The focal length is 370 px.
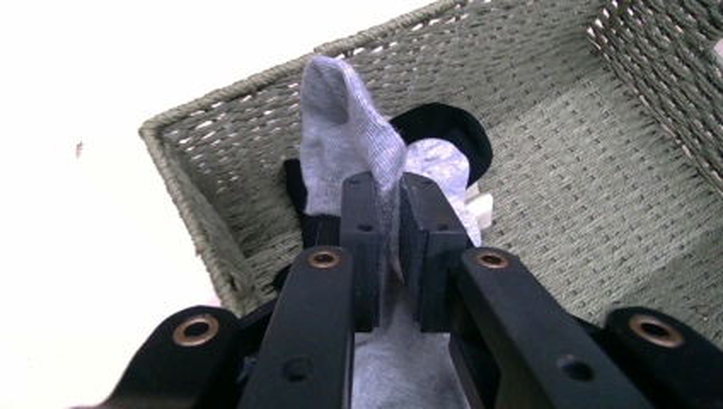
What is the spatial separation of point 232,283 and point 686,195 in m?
0.370

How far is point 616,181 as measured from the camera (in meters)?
0.313

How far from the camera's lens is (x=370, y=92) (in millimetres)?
251

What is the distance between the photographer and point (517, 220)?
0.966 ft

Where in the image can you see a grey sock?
[353,140]

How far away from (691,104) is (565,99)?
94 mm

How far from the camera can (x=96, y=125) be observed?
29.5cm

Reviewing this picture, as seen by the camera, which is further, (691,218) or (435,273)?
(691,218)

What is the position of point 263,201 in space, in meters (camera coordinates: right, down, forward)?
(-0.075, -0.002, 0.282)

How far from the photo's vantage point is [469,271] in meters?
0.073

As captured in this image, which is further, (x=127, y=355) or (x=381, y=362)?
(x=127, y=355)

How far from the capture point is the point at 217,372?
53 mm

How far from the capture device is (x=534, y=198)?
302 mm

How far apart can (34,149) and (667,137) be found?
0.532 meters

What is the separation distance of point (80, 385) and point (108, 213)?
0.118m

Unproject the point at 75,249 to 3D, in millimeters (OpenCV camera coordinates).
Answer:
(-208, 33, 267)

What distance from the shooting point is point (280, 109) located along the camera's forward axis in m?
0.216
